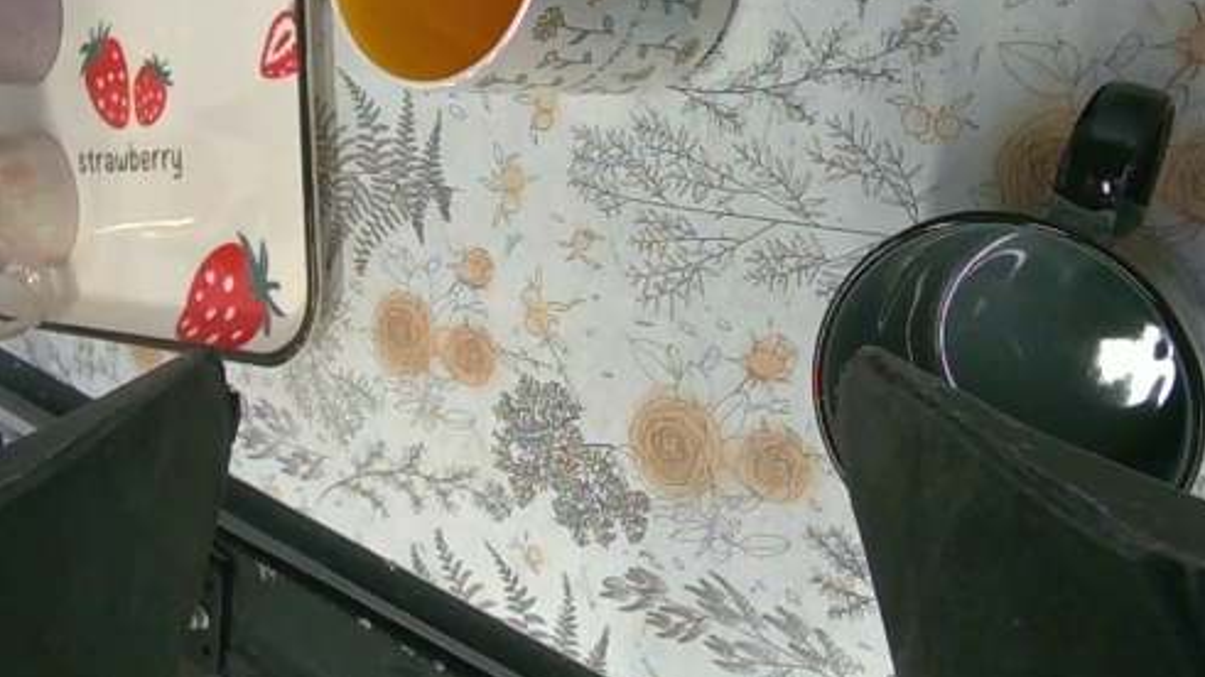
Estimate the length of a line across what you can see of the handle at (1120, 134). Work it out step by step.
True size ≈ 3.2 cm
Edge pixels: (1095, 211), (1137, 83)
Size in pixels = √((1137 - 1095)² + (211 - 83)²) = 135 px
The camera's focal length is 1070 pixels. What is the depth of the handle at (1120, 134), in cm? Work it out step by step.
Depth = focal length × true size / size in pixels = 1070 × 3.2 / 135 = 25.4 cm
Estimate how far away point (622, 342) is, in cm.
42.0
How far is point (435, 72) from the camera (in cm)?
32.7
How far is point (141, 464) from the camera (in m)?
0.114
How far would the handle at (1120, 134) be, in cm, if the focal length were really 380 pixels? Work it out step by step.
Depth = focal length × true size / size in pixels = 380 × 3.2 / 135 = 9.0 cm
